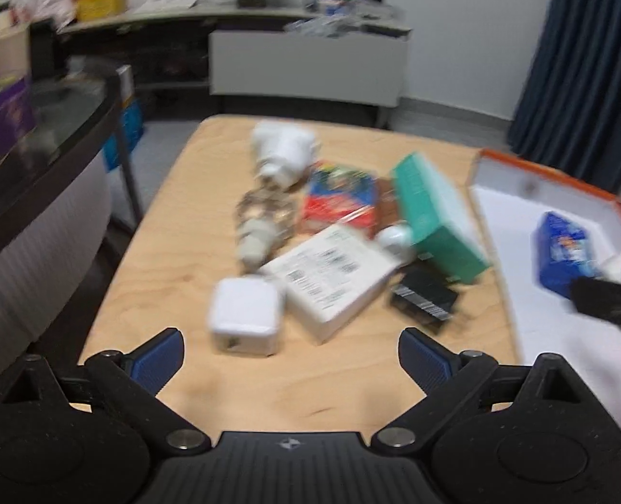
**Question:** Find the distance between the surface at 83,396 and the camera. Give it in inches.
**Answer:** Roughly 3.2 in

**Question:** Find the distance between the wooden table near 178,259 and the camera. Give it in inches.
**Answer:** Roughly 10.5 in

**Question:** Find the distance between the small white charger cube near 244,312 and the camera. Give it in inches.
**Answer:** Roughly 8.1 in

**Question:** Find the distance between the surface at 397,287 and the camera. Give it in inches.
**Answer:** Roughly 9.6 in

**Question:** Find the distance between the surface at 512,329 and the camera. Give it in inches.
**Answer:** Roughly 9.8 in

